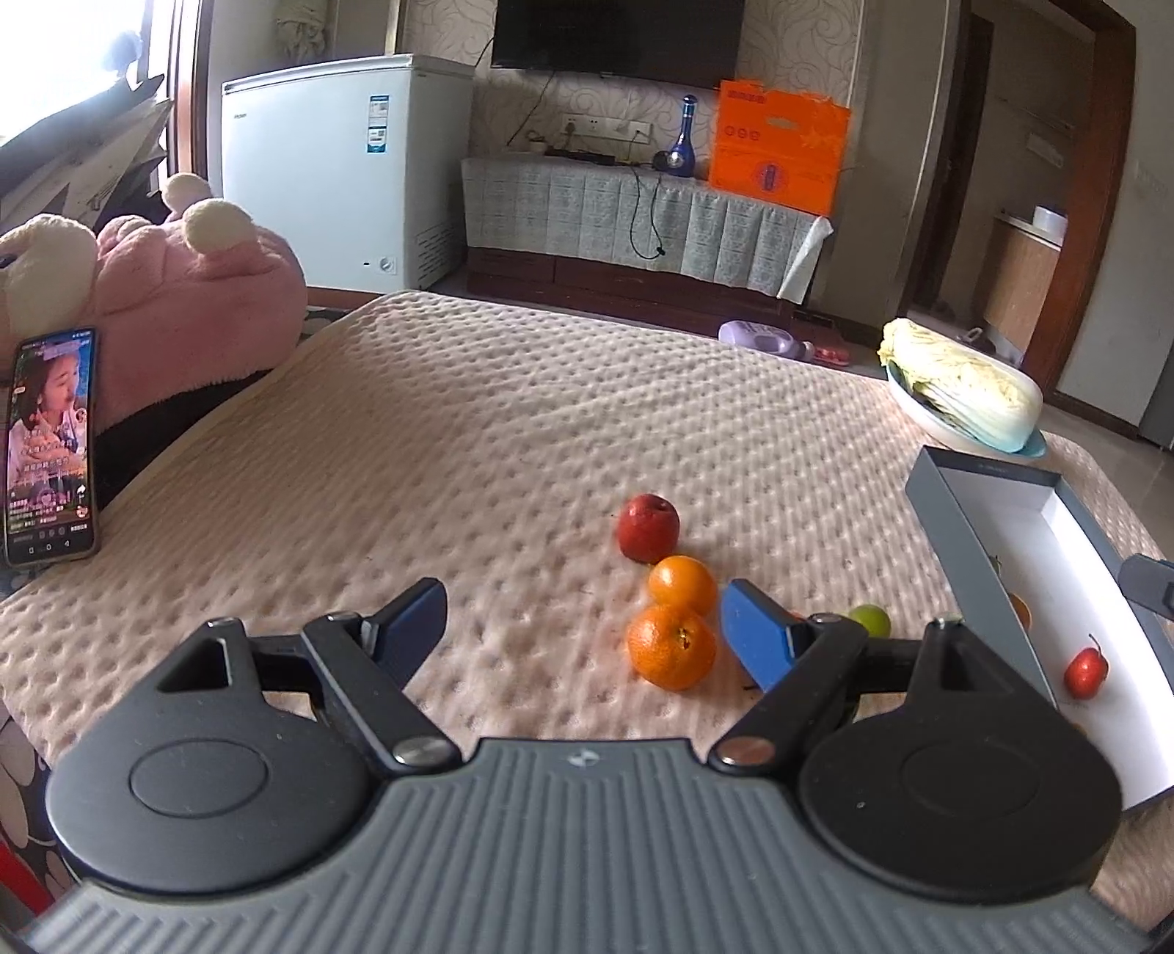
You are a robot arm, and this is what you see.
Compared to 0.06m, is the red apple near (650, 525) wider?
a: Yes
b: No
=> b
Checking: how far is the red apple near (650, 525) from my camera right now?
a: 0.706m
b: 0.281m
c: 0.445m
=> b
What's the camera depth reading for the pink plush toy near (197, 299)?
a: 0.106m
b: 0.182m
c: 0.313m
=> c
